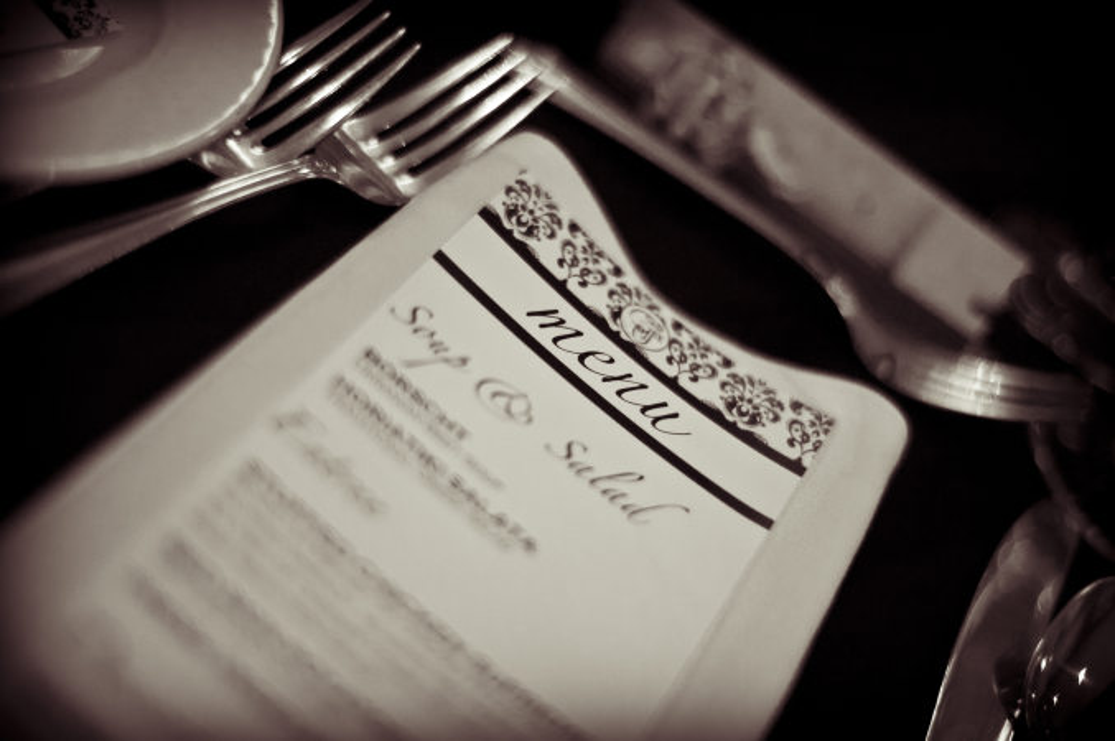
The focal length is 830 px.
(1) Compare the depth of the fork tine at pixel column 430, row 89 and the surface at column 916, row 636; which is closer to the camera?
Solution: The surface at column 916, row 636
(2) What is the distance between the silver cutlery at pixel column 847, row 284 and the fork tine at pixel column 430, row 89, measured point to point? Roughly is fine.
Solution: 12 centimeters
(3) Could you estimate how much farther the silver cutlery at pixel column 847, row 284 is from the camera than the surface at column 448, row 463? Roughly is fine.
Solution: 6 centimeters
